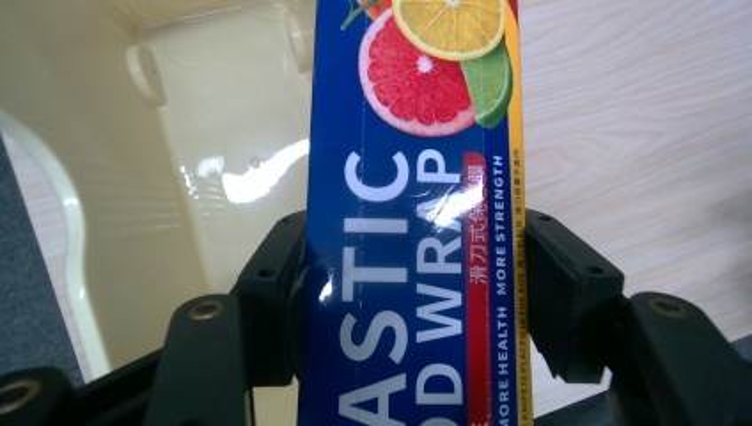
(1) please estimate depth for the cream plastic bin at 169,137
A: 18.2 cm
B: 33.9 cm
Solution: B
